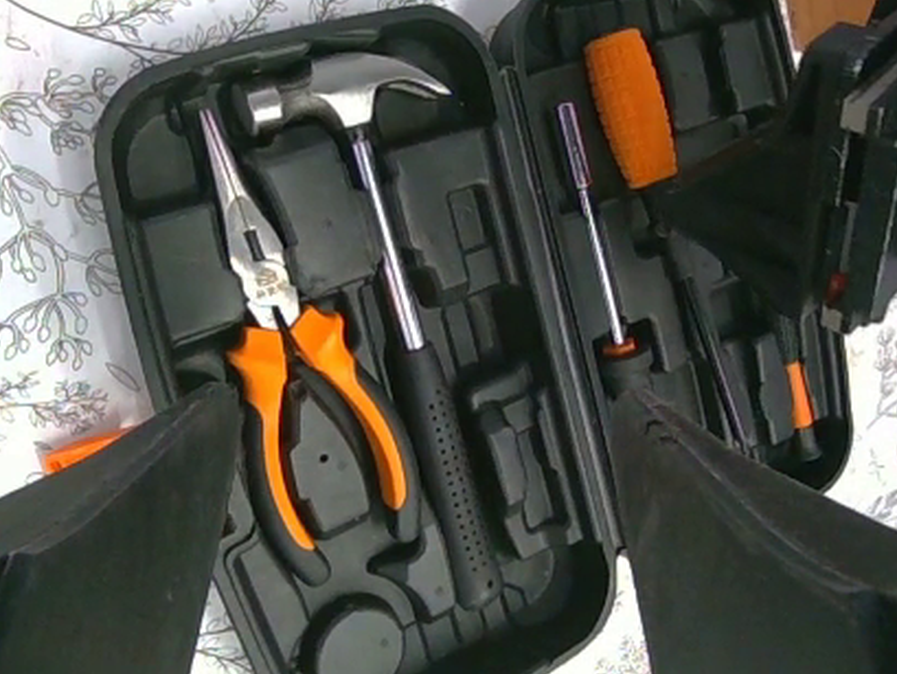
the screwdriver at [623, 361] camera depth	34.0 cm
the screwdriver at [623, 361] left/right of gripper	right
the tool case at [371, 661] left-right offset from the gripper axis	2.1 cm to the left
claw tip to the hammer distance	16.2 cm
fingertips to the tool case along approach axis	1.2 cm
